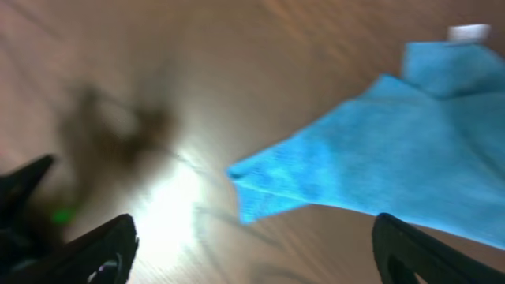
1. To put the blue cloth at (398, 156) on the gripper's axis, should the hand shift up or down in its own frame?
The gripper should go down.
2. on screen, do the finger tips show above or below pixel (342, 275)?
In the image, the finger tips are above pixel (342, 275).
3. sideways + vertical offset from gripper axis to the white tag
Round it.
Go 22 centimetres right and 6 centimetres up.
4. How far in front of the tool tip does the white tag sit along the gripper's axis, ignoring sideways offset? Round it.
Around 21 centimetres forward.
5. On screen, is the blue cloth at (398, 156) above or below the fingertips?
In the picture, the blue cloth at (398, 156) is above the fingertips.
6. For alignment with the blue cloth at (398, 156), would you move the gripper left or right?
I'm going with right.
